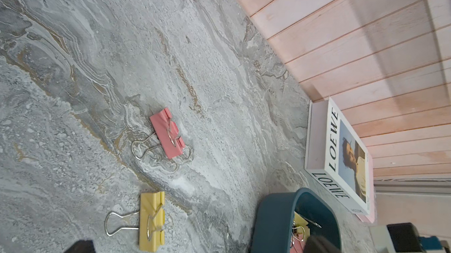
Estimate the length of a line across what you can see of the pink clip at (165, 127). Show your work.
Actual size ≈ 4.9 cm
Edges: (158, 112), (178, 155)
Size in pixels = √((178 − 158)² + (155 − 112)²) = 47 px
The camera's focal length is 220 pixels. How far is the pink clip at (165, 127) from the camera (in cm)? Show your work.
Depth = focal length × actual size / size in pixels = 220 × 4.9 / 47 = 22.9 cm
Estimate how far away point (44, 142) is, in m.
0.18
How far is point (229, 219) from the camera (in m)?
0.30
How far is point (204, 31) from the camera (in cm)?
33.5
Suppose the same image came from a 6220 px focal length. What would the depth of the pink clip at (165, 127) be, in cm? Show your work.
Depth = focal length × actual size / size in pixels = 6220 × 4.9 / 47 = 648.5 cm
